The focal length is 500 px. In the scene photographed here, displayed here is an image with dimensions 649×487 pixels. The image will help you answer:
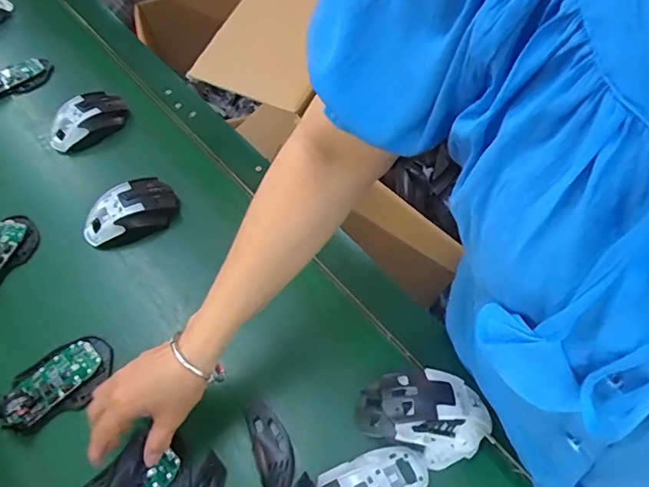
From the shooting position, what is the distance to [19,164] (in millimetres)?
686

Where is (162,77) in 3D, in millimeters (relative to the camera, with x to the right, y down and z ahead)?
(-260, -267, 795)

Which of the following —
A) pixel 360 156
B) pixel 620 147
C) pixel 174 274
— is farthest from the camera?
pixel 174 274

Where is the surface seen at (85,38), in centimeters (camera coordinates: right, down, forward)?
(-40.1, -34.5, 83.1)

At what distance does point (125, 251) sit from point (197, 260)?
9.6 cm

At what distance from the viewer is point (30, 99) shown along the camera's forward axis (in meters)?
0.78

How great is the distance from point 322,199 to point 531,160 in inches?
8.90

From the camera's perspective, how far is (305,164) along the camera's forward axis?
0.40 m

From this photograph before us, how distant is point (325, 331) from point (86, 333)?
262mm

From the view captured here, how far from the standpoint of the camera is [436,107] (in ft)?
0.80

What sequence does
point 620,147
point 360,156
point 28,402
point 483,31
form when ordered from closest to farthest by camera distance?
point 620,147, point 483,31, point 360,156, point 28,402

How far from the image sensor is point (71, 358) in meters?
0.53

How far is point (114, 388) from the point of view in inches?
16.47

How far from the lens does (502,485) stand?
45.8 centimetres

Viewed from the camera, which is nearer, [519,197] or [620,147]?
[620,147]

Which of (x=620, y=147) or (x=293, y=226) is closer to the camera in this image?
(x=620, y=147)

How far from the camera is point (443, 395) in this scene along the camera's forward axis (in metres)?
0.44

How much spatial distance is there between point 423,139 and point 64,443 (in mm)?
453

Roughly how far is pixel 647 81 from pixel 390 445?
39.2 centimetres

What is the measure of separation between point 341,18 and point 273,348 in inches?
14.72

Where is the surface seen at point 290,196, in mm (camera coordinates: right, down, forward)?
(-28, -39, 404)

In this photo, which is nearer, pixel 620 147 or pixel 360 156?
pixel 620 147

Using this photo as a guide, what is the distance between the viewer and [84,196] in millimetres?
658
